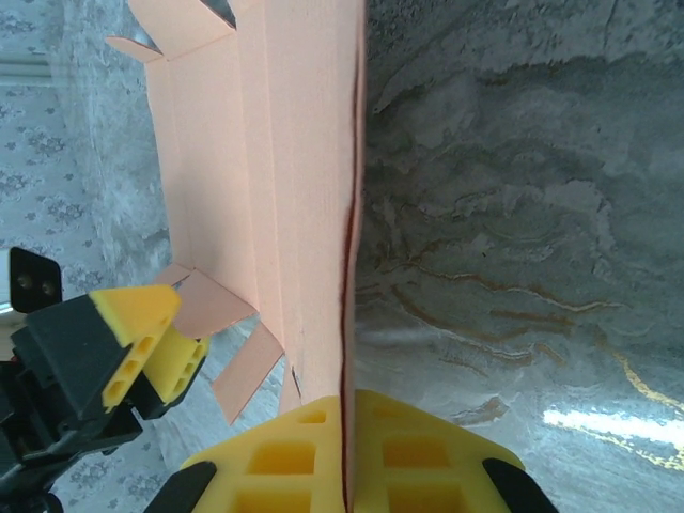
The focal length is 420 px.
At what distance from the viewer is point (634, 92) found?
82mm

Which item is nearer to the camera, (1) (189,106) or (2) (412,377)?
(2) (412,377)

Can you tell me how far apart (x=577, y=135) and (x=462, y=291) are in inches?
2.10

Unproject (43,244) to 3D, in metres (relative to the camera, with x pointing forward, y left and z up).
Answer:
(0.636, 0.462, 0.020)

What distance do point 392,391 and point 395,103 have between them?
0.349 feet

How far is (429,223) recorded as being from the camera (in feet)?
0.427

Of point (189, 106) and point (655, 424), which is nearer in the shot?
point (655, 424)

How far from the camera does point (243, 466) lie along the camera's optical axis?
0.063m

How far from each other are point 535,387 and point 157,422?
0.643 m

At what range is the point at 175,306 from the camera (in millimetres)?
217

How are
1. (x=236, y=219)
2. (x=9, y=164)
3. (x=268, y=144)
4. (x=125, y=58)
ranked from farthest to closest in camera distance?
1. (x=9, y=164)
2. (x=125, y=58)
3. (x=236, y=219)
4. (x=268, y=144)

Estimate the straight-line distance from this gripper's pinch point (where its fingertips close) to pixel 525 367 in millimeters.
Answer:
54

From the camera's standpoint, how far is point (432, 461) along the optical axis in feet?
0.232

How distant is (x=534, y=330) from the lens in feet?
0.362

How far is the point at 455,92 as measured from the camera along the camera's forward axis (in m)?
0.112

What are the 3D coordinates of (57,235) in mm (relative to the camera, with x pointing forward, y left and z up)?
(647, 448, 33)

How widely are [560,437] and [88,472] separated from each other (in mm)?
722

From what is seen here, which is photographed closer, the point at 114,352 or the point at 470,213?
the point at 470,213

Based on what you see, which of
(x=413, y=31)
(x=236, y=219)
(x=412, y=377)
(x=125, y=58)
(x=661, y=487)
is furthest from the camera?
(x=125, y=58)

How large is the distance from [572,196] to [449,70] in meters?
0.047

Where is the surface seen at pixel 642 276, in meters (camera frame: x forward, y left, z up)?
(0.088, -0.064, -0.004)

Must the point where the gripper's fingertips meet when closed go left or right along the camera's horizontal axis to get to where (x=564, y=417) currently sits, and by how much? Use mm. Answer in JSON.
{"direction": "right", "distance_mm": 57}

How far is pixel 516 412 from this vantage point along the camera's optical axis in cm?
12.1

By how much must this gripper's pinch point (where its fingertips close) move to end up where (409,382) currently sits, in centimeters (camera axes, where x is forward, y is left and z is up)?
(6.1, -2.3, -1.1)

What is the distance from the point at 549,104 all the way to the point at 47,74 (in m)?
0.824

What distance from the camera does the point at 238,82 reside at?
195 millimetres

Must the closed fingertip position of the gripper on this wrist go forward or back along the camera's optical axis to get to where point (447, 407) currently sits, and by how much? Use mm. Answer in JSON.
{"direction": "forward", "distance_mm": 49}
